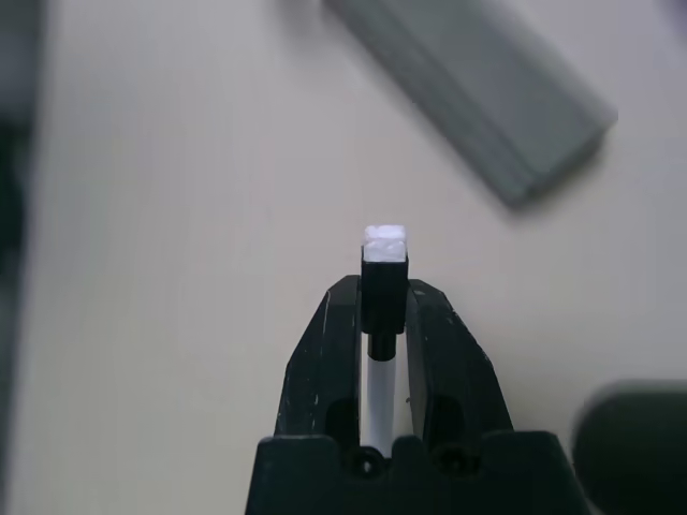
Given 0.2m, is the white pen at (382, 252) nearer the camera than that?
Yep

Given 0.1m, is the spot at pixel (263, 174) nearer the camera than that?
Nope

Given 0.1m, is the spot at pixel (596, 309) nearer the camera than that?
Nope

